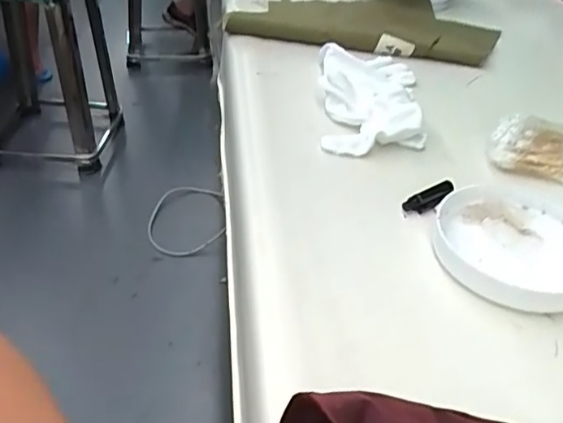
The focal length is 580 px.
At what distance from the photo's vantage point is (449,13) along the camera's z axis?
0.809 metres

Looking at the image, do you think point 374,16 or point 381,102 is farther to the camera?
point 374,16

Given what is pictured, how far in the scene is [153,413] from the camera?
1151mm

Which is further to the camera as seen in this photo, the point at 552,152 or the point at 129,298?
the point at 129,298

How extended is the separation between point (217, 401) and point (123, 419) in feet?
0.699

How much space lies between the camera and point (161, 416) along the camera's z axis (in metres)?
1.142

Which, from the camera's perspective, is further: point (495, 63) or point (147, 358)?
point (147, 358)

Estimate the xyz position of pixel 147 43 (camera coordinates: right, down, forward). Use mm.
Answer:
(-618, -773, 2639)

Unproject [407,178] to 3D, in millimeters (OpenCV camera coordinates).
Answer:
(98, -26, 452)

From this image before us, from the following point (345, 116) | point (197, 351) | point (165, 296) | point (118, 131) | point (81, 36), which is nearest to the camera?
point (345, 116)

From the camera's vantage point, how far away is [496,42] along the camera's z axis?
71.7 centimetres

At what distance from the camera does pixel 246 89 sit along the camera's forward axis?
2.079ft

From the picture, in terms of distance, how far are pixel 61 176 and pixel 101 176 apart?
12.5cm

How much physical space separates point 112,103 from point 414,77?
158.4cm

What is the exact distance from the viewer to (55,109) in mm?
1988

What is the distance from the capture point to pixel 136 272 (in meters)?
1.487

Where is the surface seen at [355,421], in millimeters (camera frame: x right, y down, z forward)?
(28, 80, 222)

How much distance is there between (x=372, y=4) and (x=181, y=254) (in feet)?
2.833

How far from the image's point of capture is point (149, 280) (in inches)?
56.23

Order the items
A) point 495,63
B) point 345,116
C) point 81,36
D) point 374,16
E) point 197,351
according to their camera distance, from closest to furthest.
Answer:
point 345,116, point 495,63, point 374,16, point 197,351, point 81,36

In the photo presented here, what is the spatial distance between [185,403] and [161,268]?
15.75 inches

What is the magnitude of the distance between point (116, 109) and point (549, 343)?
1812mm

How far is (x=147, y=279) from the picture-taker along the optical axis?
1430 mm
